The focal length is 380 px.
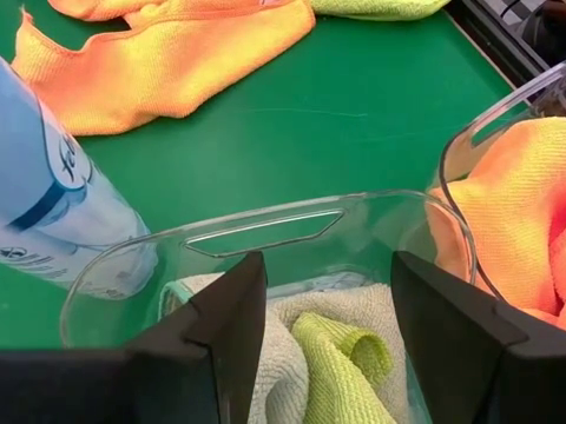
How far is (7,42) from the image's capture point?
13.24 inches

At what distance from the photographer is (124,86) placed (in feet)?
0.932

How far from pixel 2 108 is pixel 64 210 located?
0.047 m

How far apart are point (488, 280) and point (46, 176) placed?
0.665 ft

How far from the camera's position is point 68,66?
10.62 inches

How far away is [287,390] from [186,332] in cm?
8.8

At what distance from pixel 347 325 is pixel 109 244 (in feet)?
0.397

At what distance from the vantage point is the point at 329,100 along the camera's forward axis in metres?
0.321

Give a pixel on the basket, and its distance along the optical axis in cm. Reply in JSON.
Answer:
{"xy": [270, 240], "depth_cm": 27.2}

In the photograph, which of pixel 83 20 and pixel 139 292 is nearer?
pixel 139 292

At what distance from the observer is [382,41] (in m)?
0.349

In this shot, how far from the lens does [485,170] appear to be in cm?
21.1

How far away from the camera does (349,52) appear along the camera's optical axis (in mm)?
343

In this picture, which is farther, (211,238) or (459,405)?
(211,238)

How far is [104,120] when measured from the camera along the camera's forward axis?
0.289 metres

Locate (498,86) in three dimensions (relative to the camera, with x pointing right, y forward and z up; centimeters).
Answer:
(19.2, 33.4, 11.2)

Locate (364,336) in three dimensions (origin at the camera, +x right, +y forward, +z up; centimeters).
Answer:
(3.7, 17.2, -5.6)

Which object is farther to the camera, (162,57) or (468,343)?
(162,57)
